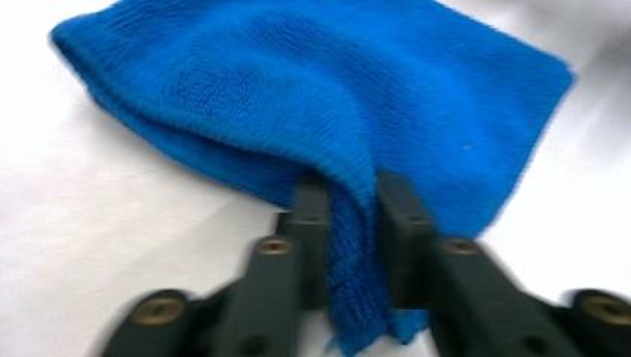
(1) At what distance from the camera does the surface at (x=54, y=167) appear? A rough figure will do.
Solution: 5 in
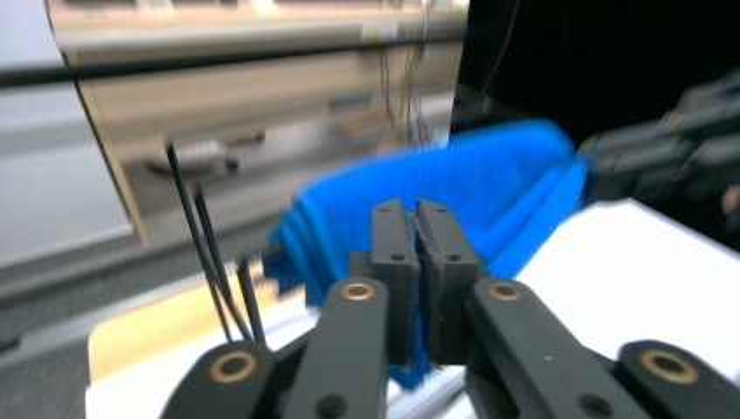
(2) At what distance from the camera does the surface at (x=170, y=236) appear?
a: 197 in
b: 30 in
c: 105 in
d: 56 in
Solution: d
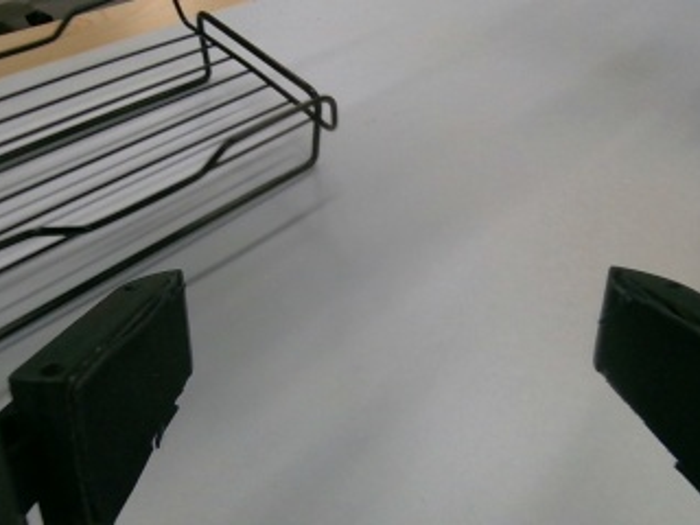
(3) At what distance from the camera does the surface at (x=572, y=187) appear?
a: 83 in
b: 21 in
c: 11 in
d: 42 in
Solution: c
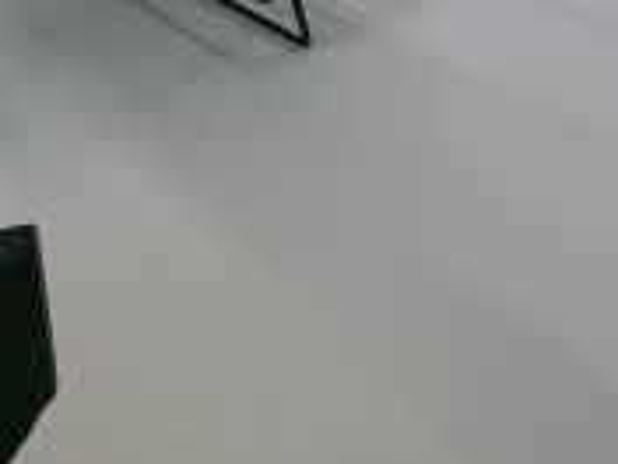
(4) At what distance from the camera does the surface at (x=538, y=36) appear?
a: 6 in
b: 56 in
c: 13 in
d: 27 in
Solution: c
